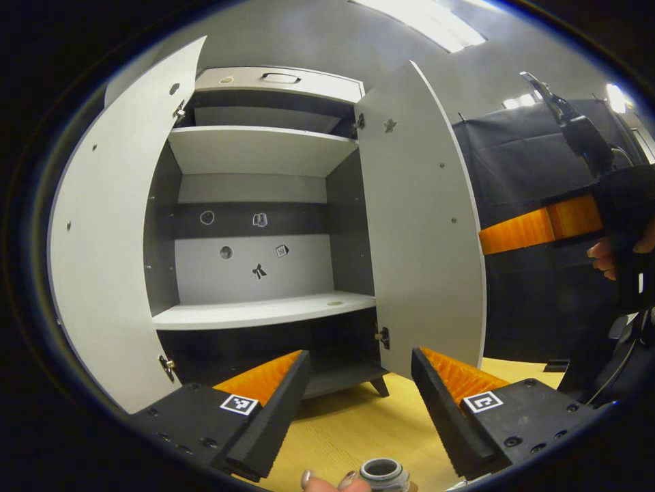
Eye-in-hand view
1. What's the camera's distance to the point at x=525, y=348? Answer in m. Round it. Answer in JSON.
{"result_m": 0.62}
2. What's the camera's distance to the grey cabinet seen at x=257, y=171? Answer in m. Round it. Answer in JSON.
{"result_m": 0.65}
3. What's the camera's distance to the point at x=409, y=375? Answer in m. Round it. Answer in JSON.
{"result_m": 0.37}
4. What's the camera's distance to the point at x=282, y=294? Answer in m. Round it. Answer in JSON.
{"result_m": 0.65}
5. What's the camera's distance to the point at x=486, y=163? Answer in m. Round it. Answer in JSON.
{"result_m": 0.85}
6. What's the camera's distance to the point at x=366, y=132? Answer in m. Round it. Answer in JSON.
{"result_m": 0.46}
